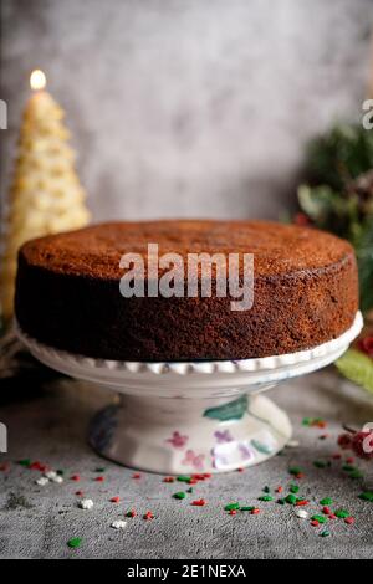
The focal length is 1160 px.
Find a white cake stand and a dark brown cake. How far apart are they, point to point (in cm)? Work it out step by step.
White cake stand: pixel (190, 406), depth: about 78.5 cm
Dark brown cake: pixel (185, 323), depth: about 71.9 cm
Difference across the image: about 5.8 cm
Depth difference = 78.5 - 71.9 = 6.6 cm
Straight-line distance = sqrt(difference across the image^2 + depth difference^2) = sqrt(5.8^2 + 6.6^2) = 8.8 cm
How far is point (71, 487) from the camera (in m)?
0.773
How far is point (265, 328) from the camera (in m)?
0.729
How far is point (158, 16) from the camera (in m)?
1.038
